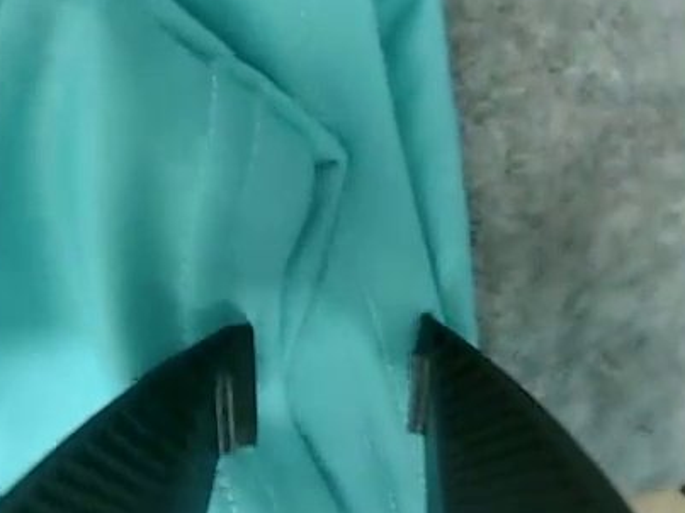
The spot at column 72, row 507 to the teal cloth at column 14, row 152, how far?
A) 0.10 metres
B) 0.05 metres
B)
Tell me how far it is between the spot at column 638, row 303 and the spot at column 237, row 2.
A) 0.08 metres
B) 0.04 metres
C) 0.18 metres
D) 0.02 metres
A)
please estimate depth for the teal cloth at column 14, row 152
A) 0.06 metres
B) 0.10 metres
B)
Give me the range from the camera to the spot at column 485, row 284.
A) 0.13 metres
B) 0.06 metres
A)
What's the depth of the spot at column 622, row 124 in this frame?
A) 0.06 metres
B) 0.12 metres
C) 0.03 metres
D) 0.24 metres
B)
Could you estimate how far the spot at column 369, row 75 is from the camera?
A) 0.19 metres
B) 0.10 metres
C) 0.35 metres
B)
